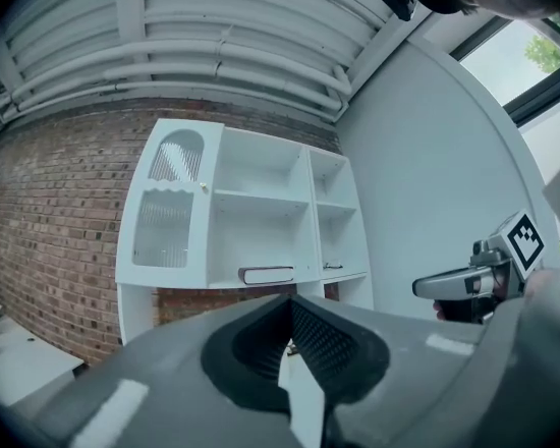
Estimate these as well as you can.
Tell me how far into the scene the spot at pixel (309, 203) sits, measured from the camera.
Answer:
Approximately 25.1in.
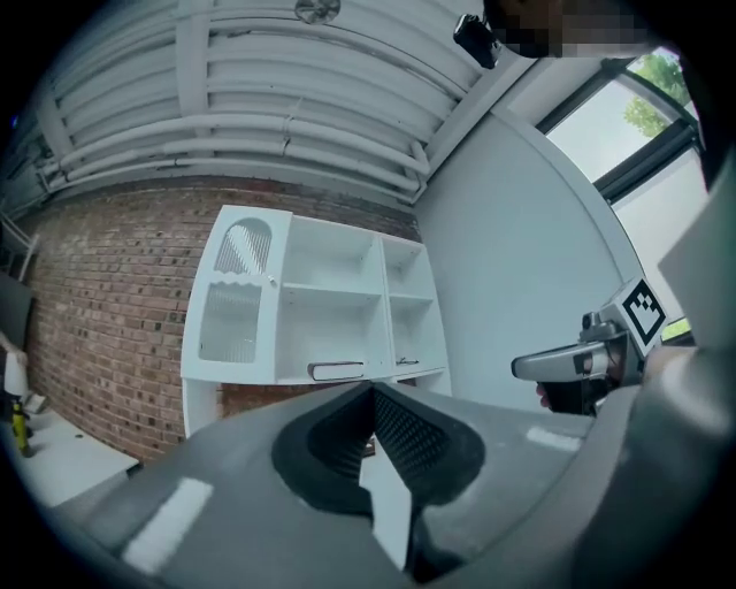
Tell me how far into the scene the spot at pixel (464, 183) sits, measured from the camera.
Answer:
Approximately 40.1in.
